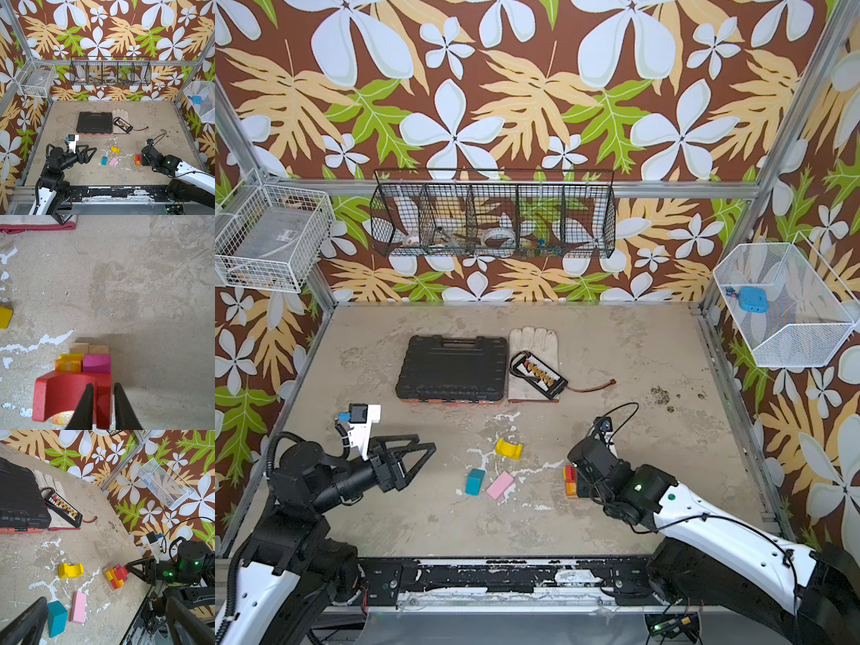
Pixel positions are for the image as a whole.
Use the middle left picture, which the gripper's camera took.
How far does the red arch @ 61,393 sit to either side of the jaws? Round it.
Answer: Left: 3 cm
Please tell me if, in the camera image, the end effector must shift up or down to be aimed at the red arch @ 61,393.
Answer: Down
